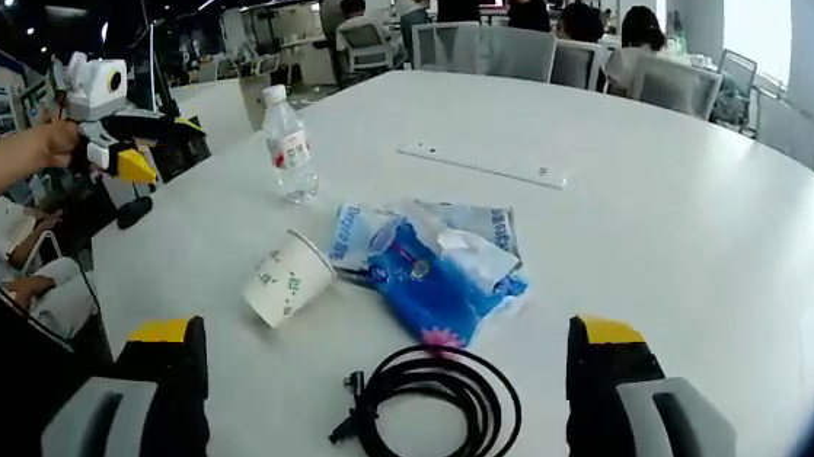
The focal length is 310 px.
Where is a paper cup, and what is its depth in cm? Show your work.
Position in the image: (293, 274)
Opposite edges: (265, 259), (308, 302)
Apparent size = sqrt((308 - 265)**2 + (302 - 259)**2) = 61 px
True size ~ 5.8 cm
Distance from the camera = focal length * true size / apparent size = 310 * 5.8 / 61 = 29.5 cm
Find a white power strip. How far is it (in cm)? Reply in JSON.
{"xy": [430, 150], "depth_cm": 56.8}
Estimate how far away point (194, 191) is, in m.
0.58
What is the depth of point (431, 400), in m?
0.20
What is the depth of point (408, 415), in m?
0.19
